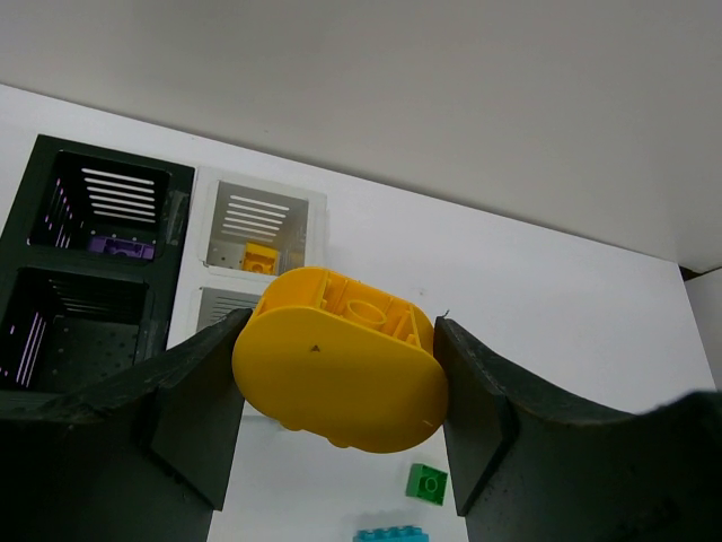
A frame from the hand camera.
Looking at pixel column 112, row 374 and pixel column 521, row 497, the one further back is pixel column 112, row 374.
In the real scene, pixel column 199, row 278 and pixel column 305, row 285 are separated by 21.0 cm, point to point.
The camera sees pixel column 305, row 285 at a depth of 13.1 cm.
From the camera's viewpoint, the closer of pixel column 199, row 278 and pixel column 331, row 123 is pixel column 199, row 278.
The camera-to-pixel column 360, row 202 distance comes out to 56.1 cm.
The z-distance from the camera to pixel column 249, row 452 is 40.4 cm.
